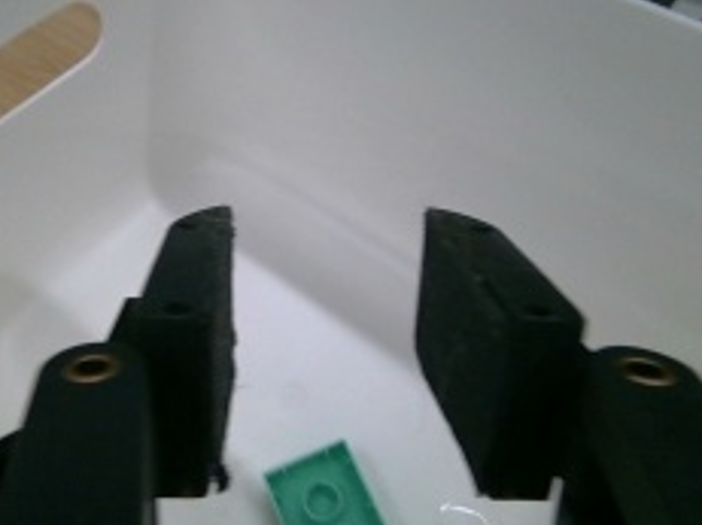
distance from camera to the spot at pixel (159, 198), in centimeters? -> Around 30.6 centimeters.
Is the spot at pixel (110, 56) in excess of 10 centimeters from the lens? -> Yep.
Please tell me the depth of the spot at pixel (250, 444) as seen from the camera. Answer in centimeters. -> That's 24.9 centimeters.
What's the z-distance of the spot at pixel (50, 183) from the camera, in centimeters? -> It's 25.6 centimeters away.
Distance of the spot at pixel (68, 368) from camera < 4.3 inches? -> Yep.
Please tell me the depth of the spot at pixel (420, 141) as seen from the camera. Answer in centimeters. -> It's about 24.5 centimeters away.
